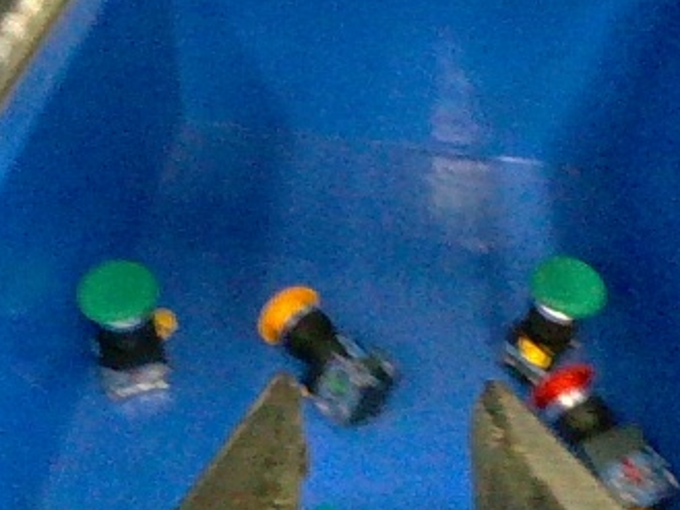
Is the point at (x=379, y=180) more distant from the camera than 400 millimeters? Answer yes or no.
Yes
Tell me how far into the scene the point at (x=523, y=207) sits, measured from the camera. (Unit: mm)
591
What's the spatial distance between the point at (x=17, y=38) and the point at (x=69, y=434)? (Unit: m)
0.321
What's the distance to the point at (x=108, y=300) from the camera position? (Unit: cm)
41.5
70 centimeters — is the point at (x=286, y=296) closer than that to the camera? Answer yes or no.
Yes
